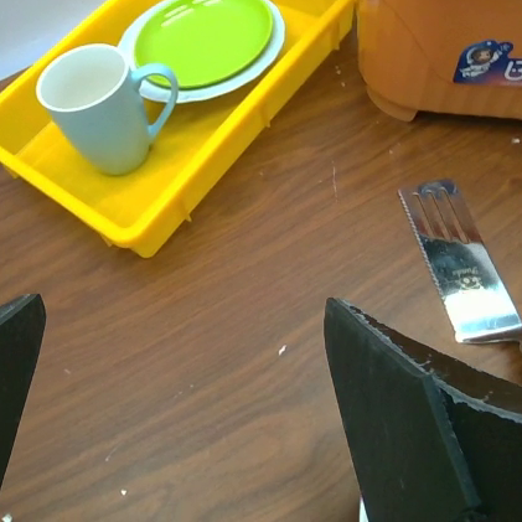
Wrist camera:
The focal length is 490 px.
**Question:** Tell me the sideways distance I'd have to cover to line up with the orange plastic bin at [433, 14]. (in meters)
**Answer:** Right 0.167 m

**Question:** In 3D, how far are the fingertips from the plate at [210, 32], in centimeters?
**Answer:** About 42.8 cm

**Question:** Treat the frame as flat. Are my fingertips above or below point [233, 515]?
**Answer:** Above

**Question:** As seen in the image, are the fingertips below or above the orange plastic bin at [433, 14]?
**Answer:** Below

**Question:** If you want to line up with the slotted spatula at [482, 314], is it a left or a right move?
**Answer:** Right

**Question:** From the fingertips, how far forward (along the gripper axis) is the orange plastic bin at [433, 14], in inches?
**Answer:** About 9.9 in

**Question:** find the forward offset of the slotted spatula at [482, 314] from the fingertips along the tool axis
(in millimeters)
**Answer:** About 104 mm

